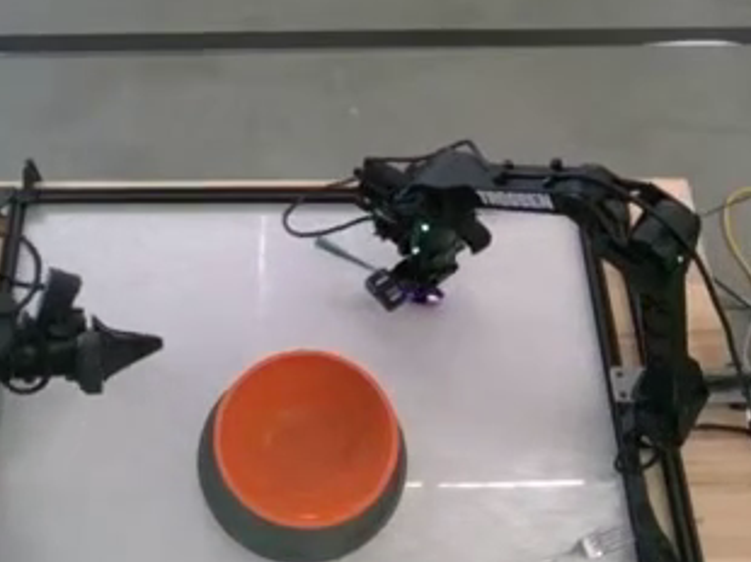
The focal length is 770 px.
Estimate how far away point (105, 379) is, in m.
0.73
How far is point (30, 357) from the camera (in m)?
0.77
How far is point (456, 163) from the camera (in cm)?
88.3
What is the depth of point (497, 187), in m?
0.82
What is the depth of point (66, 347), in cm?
78.1
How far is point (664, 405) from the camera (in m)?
0.90
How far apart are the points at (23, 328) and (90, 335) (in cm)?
8.8
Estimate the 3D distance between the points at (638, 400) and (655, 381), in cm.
4.4
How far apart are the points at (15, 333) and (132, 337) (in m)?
0.12
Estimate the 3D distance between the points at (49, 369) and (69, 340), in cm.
3.5
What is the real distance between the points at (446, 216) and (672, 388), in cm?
32.5
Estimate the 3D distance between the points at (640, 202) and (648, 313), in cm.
12.2
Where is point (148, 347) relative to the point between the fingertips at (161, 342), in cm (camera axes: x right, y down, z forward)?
-1.1, 0.5, -1.3
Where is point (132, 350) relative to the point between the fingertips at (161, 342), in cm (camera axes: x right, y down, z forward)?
-2.7, 0.6, -2.5
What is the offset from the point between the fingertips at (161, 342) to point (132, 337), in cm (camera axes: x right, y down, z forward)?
-2.7, -0.7, -2.7
